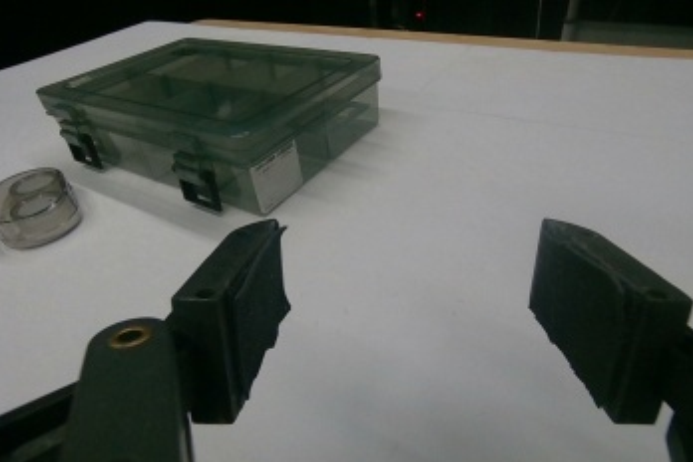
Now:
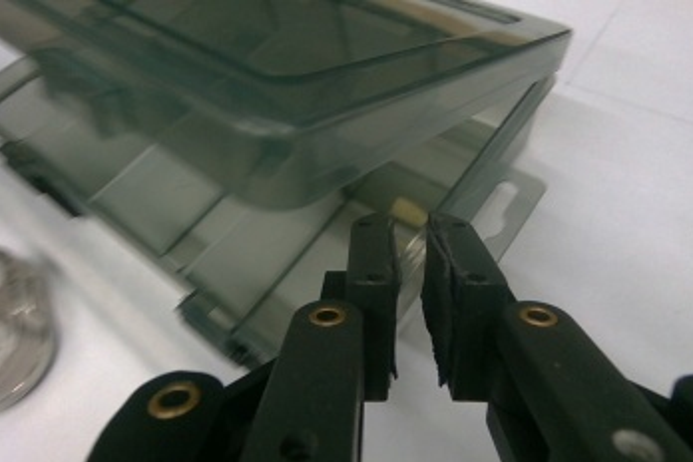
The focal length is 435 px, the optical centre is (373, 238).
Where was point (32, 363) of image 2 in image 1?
[67, 218]
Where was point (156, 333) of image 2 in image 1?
[149, 209]
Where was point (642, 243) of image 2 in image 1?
[435, 155]
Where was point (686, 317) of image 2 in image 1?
[453, 177]
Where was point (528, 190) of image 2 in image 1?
[361, 109]
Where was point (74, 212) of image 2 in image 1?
[98, 166]
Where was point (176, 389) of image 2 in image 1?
on the gripper
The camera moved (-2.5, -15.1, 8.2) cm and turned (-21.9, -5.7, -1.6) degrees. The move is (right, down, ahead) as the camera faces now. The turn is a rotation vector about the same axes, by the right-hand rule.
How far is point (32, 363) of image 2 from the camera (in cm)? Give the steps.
Same point in image 1: (67, 218)
Lens distortion: small
With the camera's turn undone = (67, 218) rotated by (21.9, 5.7, 1.6) degrees = (105, 38)
Shift in y = 38 - 363 = -325 px
Pixels from centre = 38 - 238 = -200 px
Depth = (focal length * move down - pixels from centre * move ahead) / shift = (435 * (-15.1) - (-200) * 8.2) / (-325) = (-6568.5 - (-1640)) / (-325) = -4928.5 / (-325) = 15.2 cm
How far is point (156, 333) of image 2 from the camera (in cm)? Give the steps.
Same point in image 1: (149, 209)
Lens distortion: small
With the camera's turn undone = (149, 209) rotated by (21.9, 5.7, 1.6) degrees = (185, 28)
Shift in y = 28 - 333 = -305 px
Pixels from centre = 28 - 238 = -210 px
Depth = (focal length * move down - pixels from centre * move ahead) / shift = (435 * (-15.1) - (-210) * 8.2) / (-305) = (-6568.5 - (-1722)) / (-305) = -4846.5 / (-305) = 15.9 cm
